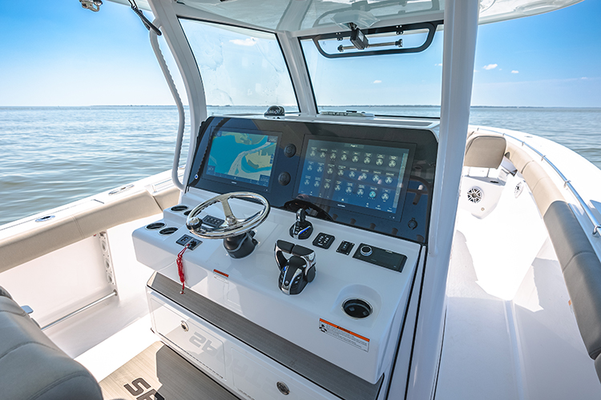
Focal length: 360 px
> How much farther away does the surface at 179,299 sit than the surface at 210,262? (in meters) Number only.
0.21
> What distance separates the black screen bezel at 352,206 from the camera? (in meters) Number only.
1.42
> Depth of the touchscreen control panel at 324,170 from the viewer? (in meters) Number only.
1.50
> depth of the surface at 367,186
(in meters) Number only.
1.40
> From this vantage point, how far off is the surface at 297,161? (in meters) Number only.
1.57
